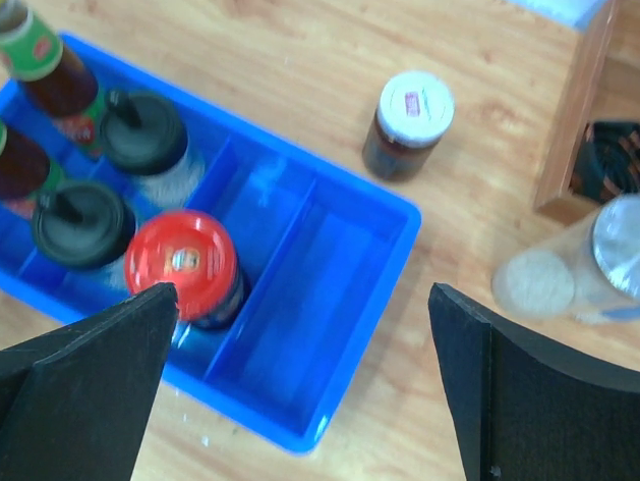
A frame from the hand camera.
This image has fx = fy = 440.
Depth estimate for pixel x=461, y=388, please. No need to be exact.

12 centimeters

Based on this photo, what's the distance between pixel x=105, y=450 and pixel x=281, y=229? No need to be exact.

32 centimeters

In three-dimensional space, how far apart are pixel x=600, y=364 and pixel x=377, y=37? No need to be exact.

47 centimeters

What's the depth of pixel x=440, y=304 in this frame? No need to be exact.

14 centimeters

